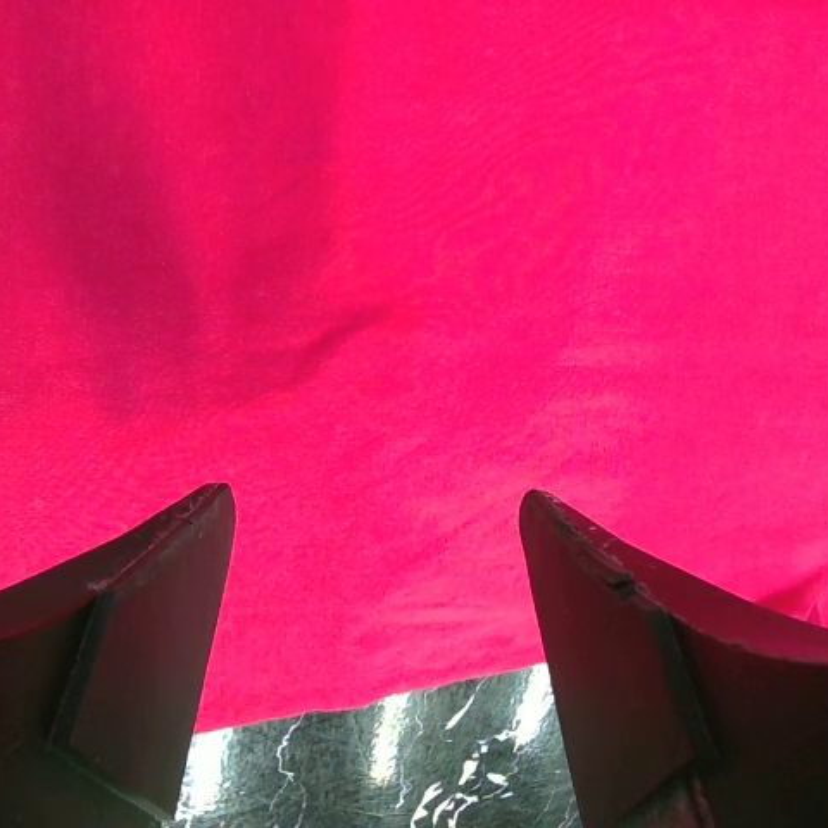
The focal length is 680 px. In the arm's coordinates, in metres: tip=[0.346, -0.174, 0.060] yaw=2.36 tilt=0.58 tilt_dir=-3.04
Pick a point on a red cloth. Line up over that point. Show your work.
Red cloth: pixel (385, 268)
Spot straight below the gripper: (316, 427)
Gap right in the image ≈ 0.020 m
Gap up in the image ≈ 0.044 m
Image right, in the arm's axes = (cos(yaw), sin(yaw)) = (cos(2.36), sin(2.36)) = (-0.710, 0.704)
Image up, in the arm's axes = (-sin(yaw), cos(yaw)) = (-0.704, -0.710)
Move = gap right * image right + gap up * image up = 0.020 * (-0.710, 0.704) + 0.044 * (-0.704, -0.710) = (-0.045, -0.017) m
Goal = tip + move = (0.346, -0.174) + (-0.045, -0.017) = (0.301, -0.191) m
Distance to move = sqrt((-0.045)^2 + (-0.017)^2) = 0.048 m
Lined up before the move (within 0.02 m)? 0.048 >= 0.02, so no
